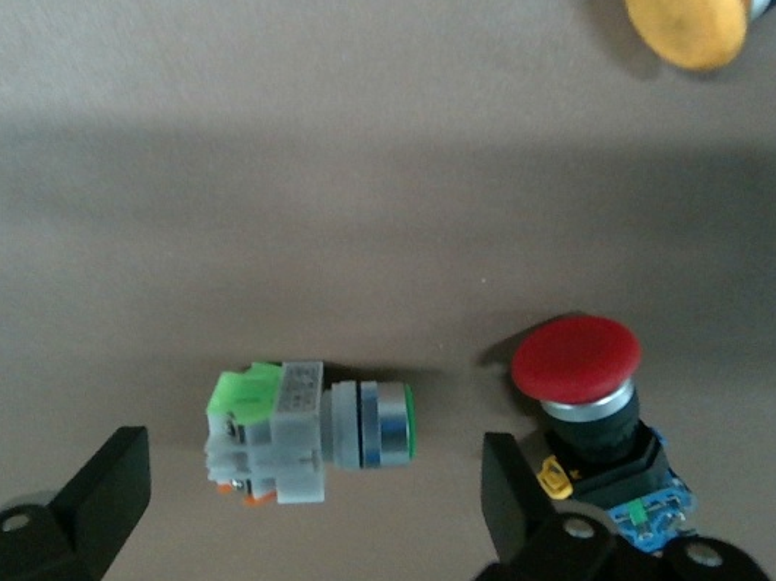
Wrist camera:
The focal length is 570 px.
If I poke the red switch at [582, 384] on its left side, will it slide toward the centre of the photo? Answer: No
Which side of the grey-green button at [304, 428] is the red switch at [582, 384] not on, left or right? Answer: Left
